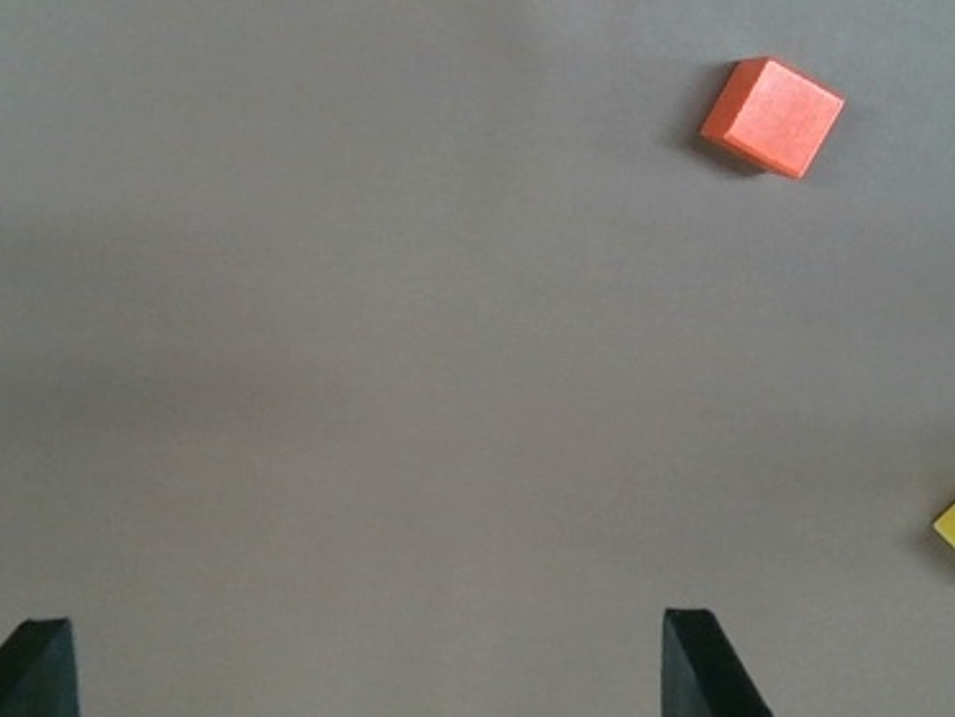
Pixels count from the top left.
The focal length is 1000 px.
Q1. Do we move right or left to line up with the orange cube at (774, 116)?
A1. Right.

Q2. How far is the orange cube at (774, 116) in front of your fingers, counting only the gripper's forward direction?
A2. 0.370 meters.

